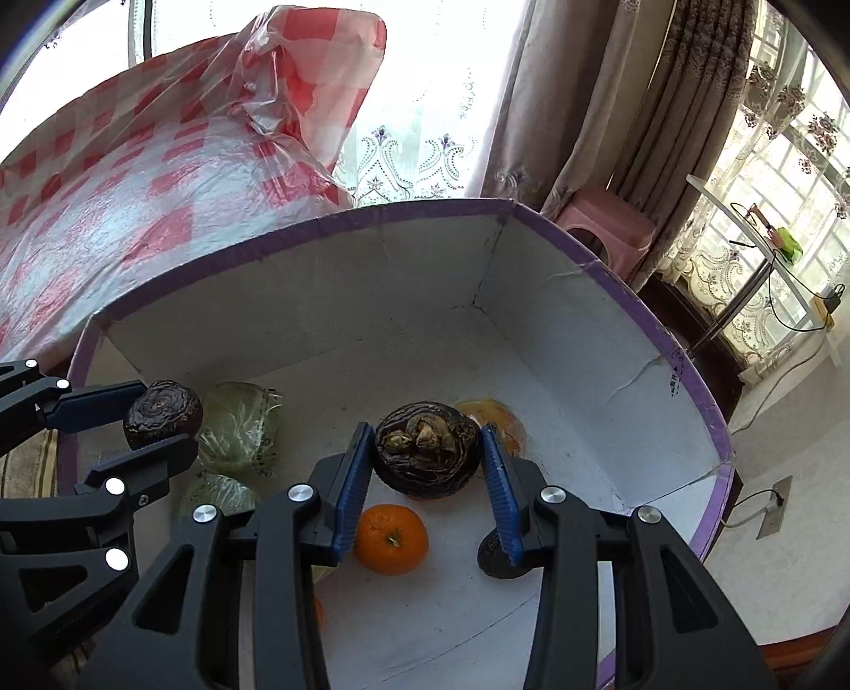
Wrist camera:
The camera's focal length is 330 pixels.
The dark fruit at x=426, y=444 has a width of 3.5 centimeters.
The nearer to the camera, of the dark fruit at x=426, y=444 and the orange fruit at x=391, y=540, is the dark fruit.
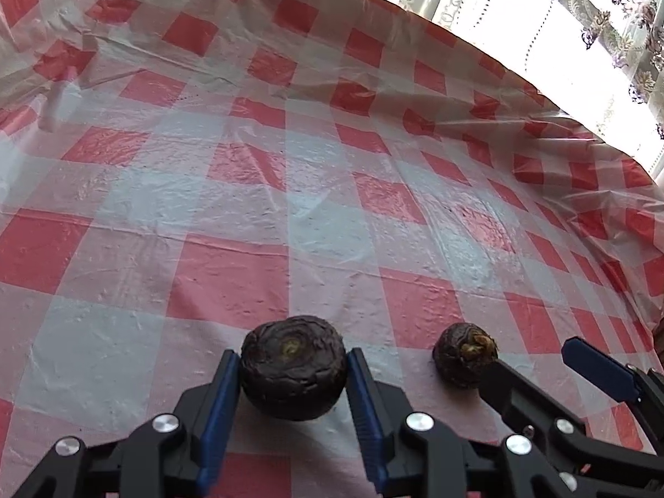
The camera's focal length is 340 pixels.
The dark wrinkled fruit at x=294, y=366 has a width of 3.6 centimeters.
